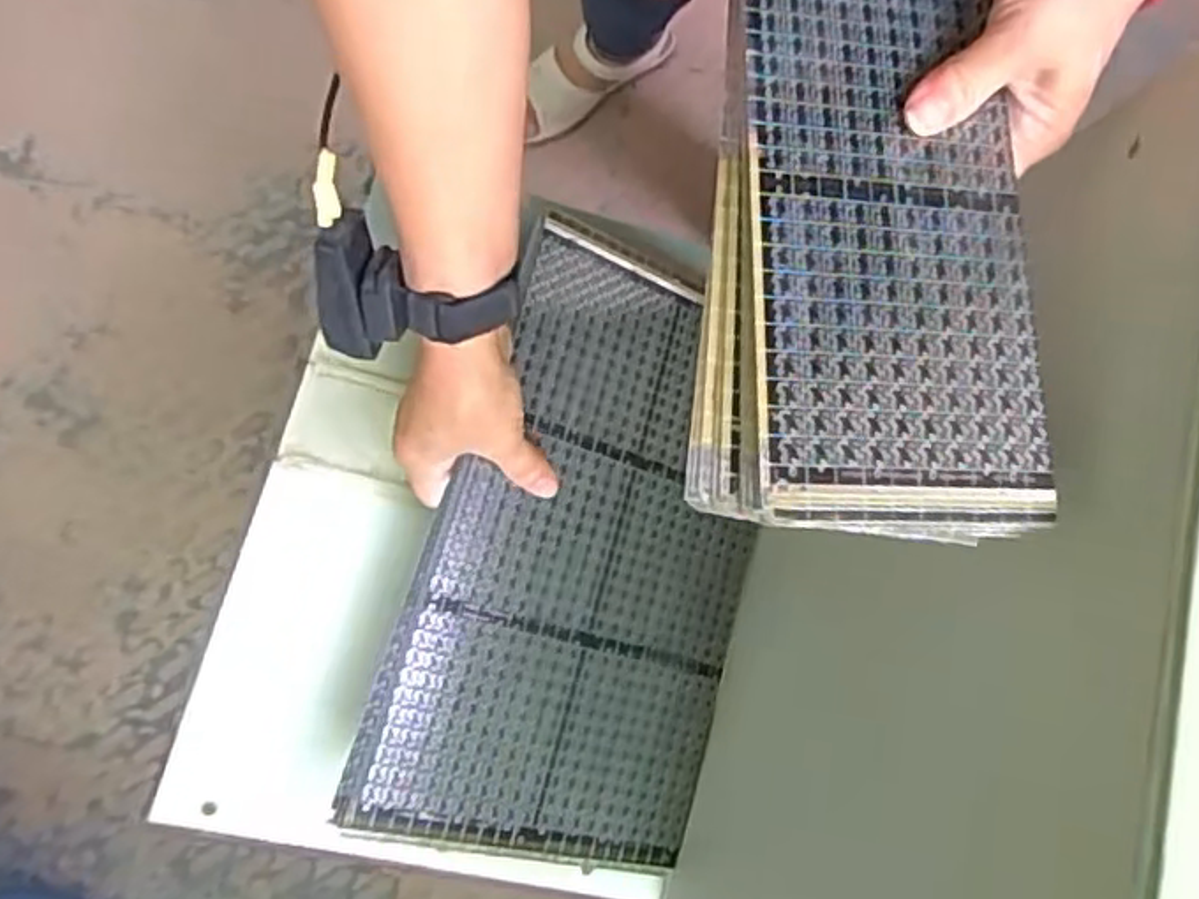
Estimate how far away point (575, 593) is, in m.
0.595
